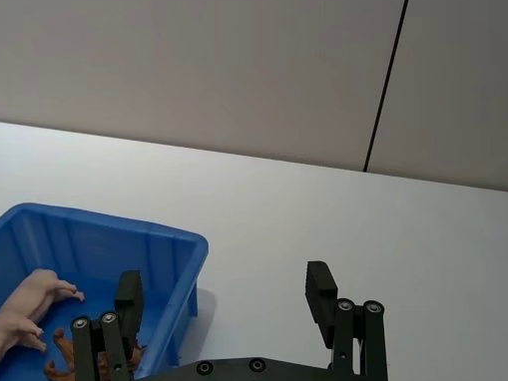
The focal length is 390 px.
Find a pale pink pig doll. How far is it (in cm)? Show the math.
Position in the image: (11, 326)
Edge pixels: (2, 306), (43, 351)
Apparent size = √((43 - 2)² + (351 - 306)²) = 61 px
Actual size ≈ 4.7 cm
Distance = focal length × actual size / apparent size = 390 × 4.7 / 61 = 30.0 cm
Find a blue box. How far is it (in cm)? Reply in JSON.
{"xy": [89, 246], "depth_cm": 34.3}
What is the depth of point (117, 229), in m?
0.324
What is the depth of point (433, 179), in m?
0.513
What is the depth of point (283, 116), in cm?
52.4
